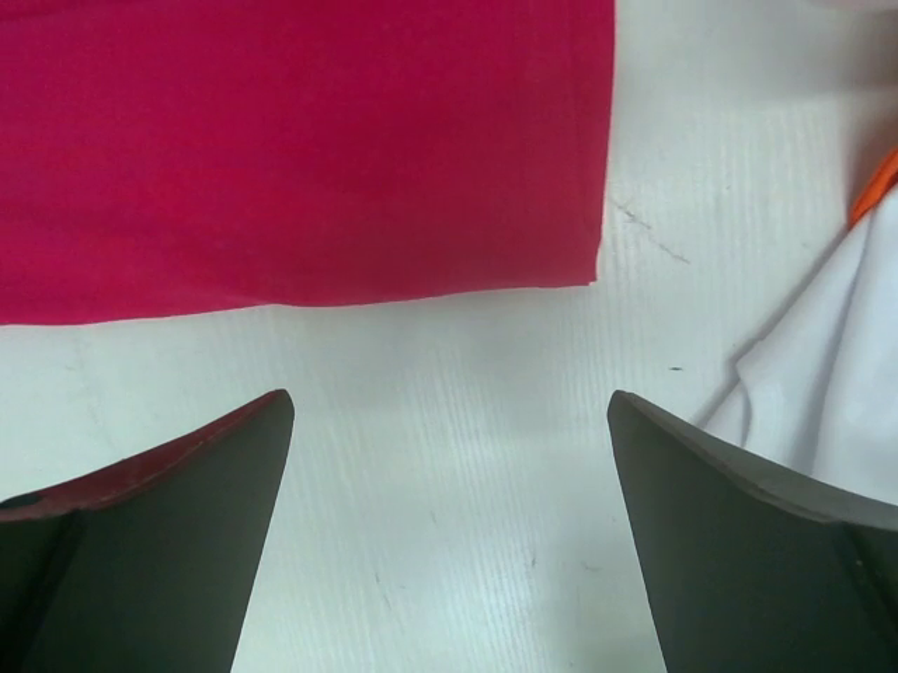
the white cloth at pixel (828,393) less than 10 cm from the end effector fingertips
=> nope
